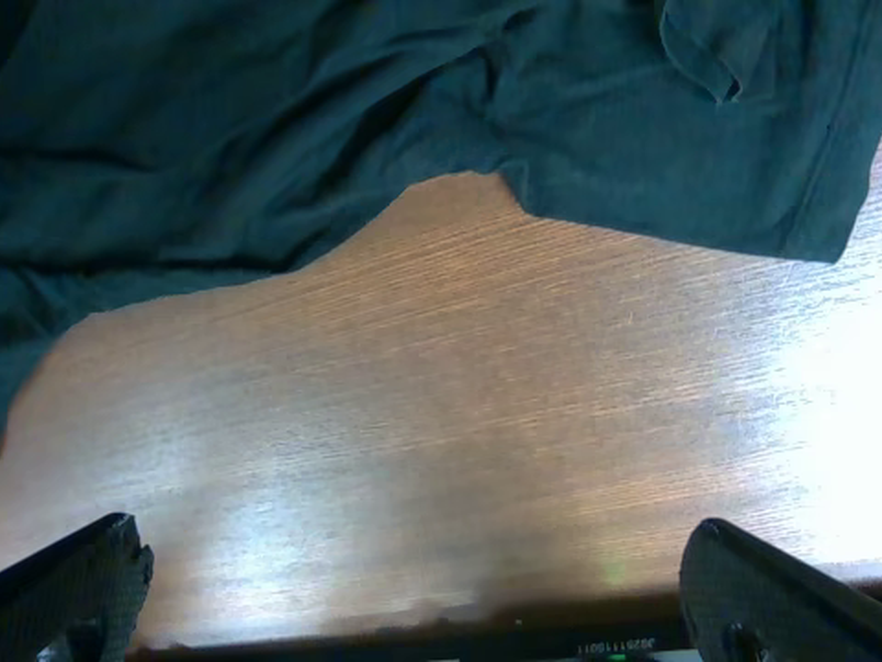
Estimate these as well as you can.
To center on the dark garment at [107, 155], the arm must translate left.
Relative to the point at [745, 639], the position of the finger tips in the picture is higher.
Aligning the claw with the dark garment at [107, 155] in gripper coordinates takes 0.168 m left and 0.023 m up.
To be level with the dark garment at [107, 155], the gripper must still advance 0.259 m.
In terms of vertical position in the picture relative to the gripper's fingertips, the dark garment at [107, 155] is further up.
